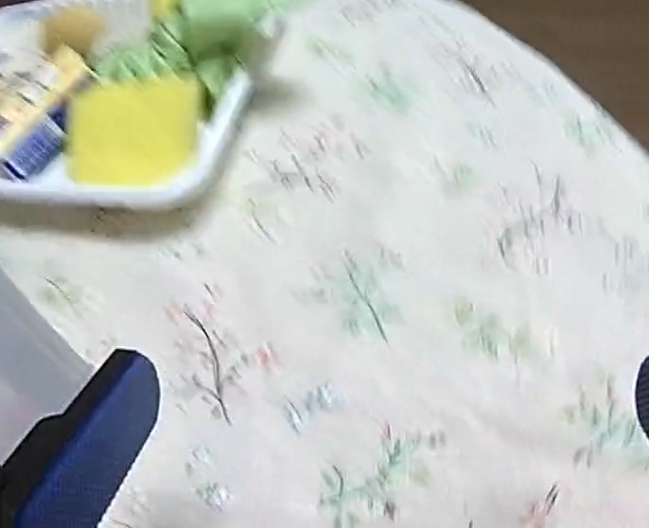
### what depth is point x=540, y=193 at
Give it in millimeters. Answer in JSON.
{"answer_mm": 249}

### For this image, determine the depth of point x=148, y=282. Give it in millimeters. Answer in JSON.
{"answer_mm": 252}

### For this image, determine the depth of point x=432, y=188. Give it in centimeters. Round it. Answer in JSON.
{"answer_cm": 26}

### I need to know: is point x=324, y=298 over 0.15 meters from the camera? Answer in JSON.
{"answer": true}

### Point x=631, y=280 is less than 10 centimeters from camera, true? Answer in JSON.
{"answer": false}

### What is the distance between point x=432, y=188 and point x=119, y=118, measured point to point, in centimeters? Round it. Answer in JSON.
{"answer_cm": 15}

